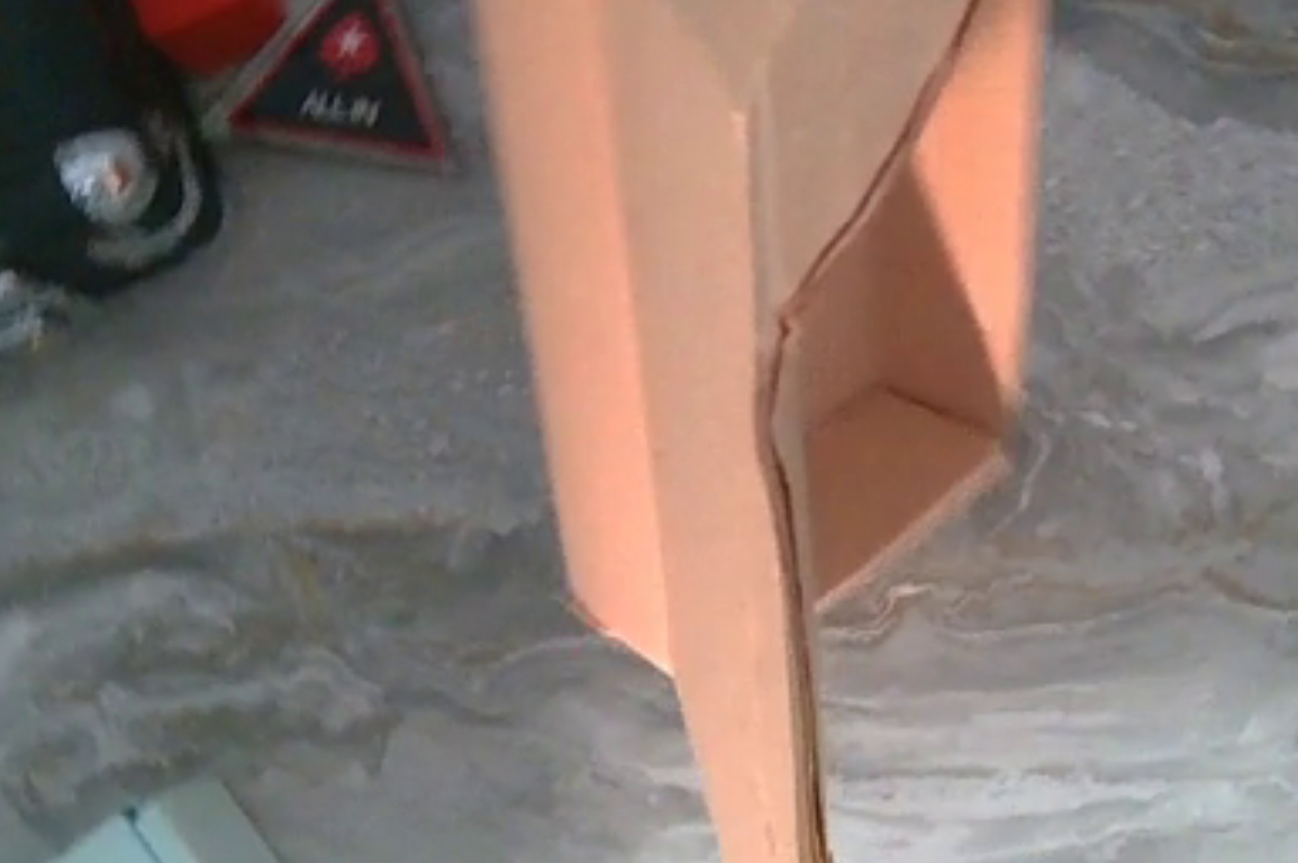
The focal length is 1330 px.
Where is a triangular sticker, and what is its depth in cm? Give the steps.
Pixel: (338, 85)
Edges: (231, 124), (414, 54)
Apparent size = √((414 - 231)² + (124 - 54)²) = 196 px
Actual size ≈ 5.1 cm
Distance from the camera = focal length · actual size / apparent size = 1330 · 5.1 / 196 = 34.6 cm
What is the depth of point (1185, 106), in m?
0.35
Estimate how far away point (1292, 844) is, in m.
0.34
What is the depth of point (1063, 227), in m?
0.35
